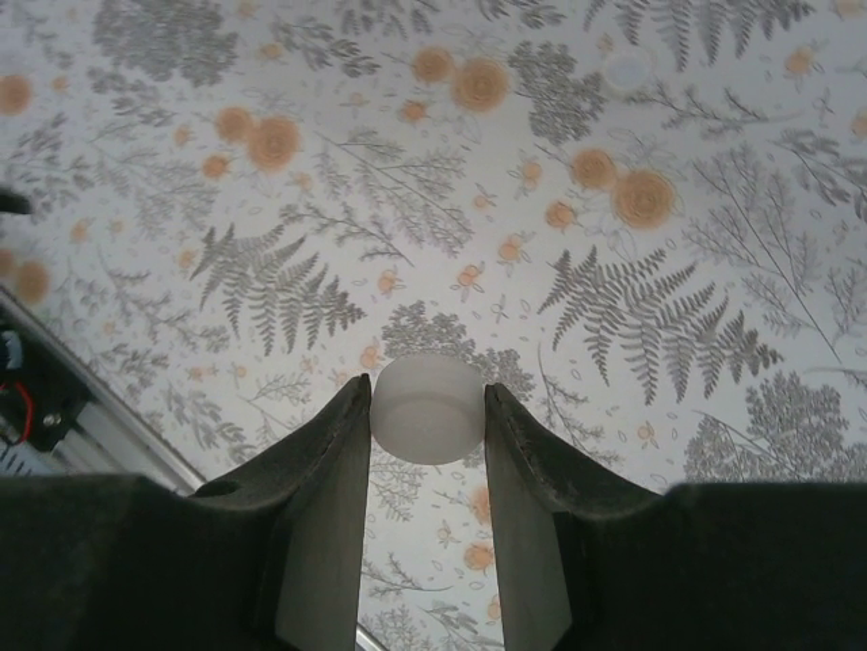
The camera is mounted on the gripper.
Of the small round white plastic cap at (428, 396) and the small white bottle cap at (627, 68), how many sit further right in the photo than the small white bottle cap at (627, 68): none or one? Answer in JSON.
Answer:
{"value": "none"}
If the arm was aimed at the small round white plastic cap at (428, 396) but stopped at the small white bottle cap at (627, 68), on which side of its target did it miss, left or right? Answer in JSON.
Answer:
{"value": "right"}
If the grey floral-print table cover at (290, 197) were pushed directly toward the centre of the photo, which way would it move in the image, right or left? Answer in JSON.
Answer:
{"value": "right"}
